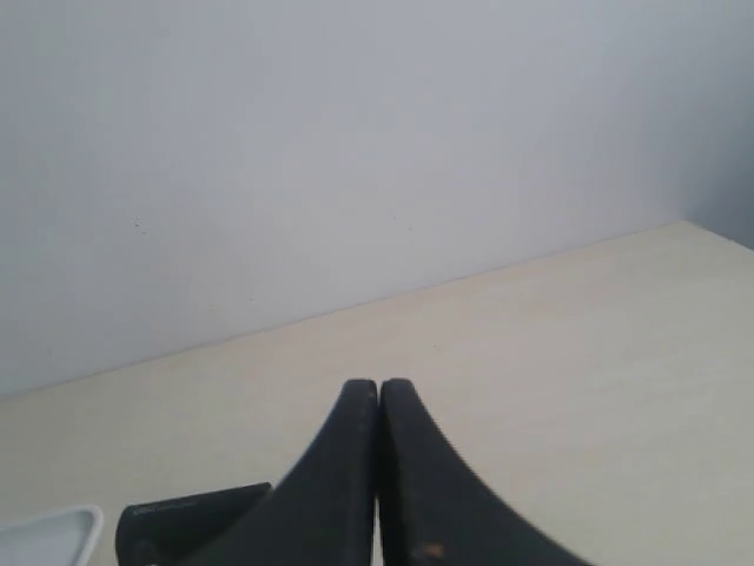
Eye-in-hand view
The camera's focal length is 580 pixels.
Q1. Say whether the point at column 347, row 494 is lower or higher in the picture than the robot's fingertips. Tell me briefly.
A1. In the picture, the point at column 347, row 494 appears lower than the robot's fingertips.

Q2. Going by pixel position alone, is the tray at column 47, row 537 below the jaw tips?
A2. Yes.

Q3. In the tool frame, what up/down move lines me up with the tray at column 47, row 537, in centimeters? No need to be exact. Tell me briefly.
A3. You'd move 28 cm down.

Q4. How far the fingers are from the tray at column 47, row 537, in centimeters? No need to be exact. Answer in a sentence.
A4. The distance from the fingertips to the tray at column 47, row 537 is 44 cm.

